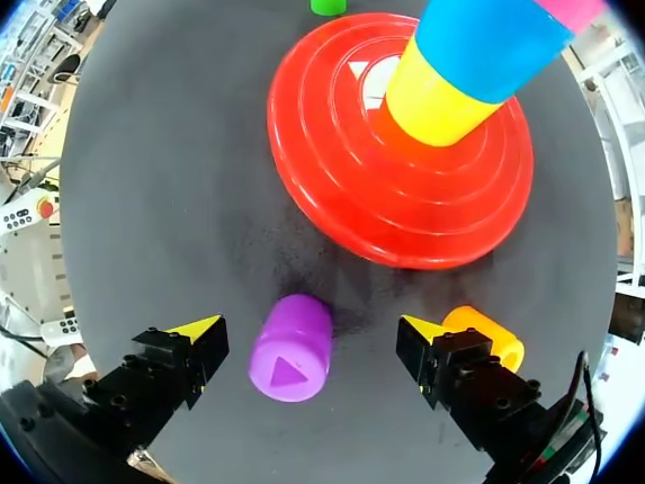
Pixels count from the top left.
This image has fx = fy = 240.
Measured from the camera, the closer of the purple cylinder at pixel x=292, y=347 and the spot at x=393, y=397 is the purple cylinder at pixel x=292, y=347.
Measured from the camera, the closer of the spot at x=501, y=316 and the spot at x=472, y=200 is the spot at x=472, y=200.
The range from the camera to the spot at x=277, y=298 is 13.2 centimetres.
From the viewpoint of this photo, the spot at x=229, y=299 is 13.4 centimetres away.
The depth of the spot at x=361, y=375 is 13.3 centimetres.
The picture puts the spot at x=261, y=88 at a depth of 12.6 centimetres.
